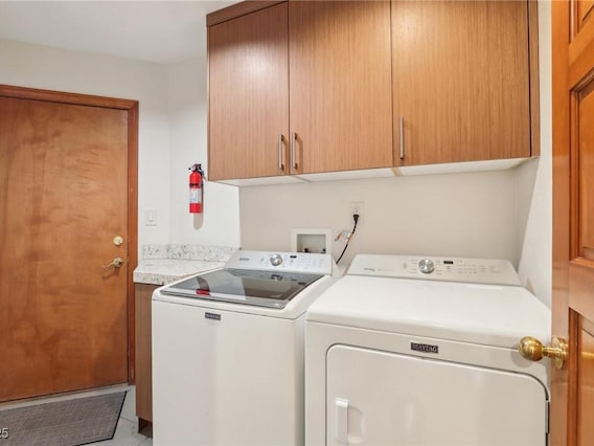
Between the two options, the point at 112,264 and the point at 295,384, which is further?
the point at 112,264

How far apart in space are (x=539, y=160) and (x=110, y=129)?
2548mm

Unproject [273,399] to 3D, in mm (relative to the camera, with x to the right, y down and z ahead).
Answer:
(-89, 649, 1149)

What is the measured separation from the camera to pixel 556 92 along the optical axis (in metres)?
0.70

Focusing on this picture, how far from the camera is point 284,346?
1.13 m

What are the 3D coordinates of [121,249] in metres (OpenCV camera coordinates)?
(-1.30, 0.20, 2.27)

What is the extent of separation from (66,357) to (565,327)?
2.74 m

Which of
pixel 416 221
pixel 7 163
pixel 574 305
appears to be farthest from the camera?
pixel 7 163

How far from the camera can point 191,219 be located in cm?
231

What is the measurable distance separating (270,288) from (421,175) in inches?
38.2

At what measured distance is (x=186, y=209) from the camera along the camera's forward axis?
7.69 feet

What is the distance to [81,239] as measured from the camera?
2.17 m

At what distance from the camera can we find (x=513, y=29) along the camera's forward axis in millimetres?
1199

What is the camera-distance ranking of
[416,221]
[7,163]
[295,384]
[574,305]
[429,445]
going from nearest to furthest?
[574,305]
[429,445]
[295,384]
[416,221]
[7,163]

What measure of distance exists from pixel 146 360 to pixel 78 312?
33.2 inches

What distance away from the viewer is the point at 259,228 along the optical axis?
205 cm

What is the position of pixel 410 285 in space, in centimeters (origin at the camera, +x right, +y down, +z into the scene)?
(50, 27, 140)

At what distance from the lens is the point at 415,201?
1674mm

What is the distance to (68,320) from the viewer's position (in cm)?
215

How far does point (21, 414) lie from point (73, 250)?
1.06 m

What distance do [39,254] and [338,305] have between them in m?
2.16

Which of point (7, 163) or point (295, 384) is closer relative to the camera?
point (295, 384)

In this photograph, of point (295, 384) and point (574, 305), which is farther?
point (295, 384)
